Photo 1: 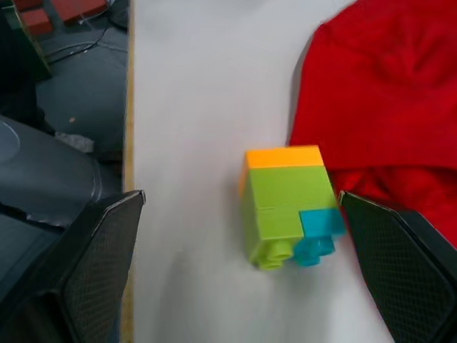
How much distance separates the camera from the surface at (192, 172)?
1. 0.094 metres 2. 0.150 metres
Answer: 2
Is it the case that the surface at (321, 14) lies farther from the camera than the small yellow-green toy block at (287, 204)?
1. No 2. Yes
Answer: 2
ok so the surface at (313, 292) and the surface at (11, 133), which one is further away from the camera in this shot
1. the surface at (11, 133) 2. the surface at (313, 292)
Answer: 1
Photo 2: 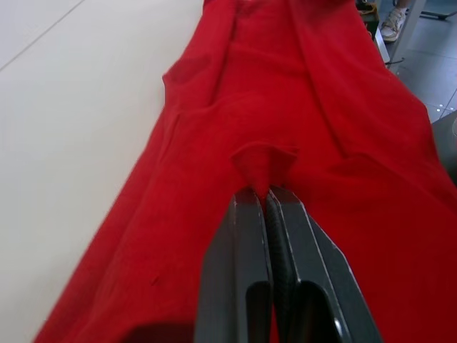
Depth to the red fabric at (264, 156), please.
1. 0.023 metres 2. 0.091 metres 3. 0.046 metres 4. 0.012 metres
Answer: 2
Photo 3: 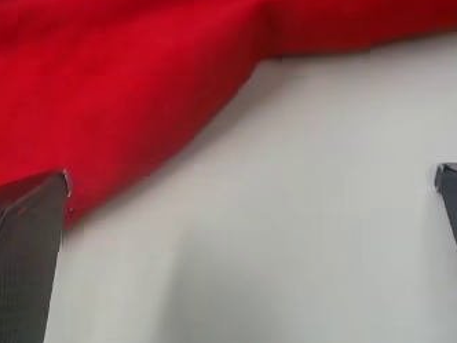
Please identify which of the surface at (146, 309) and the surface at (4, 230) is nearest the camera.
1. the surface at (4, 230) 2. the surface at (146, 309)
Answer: 1
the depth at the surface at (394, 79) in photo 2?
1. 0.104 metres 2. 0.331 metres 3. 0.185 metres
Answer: 3
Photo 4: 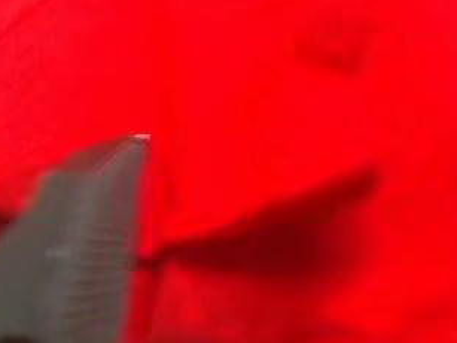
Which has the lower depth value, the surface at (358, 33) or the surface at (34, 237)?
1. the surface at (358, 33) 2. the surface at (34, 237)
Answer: 2
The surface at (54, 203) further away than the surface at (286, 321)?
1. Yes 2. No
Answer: 2
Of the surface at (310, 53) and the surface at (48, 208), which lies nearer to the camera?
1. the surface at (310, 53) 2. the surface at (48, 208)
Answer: 2
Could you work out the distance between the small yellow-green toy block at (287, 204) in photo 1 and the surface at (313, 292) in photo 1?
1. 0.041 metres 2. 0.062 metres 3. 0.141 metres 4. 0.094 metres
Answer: 1
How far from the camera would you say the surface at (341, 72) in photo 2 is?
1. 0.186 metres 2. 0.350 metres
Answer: 1
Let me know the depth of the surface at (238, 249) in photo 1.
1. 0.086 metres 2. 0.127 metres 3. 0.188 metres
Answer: 2
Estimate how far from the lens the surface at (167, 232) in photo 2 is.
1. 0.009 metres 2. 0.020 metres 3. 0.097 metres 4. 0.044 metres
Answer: 3
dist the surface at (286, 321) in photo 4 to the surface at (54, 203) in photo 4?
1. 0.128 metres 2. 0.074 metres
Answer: 2
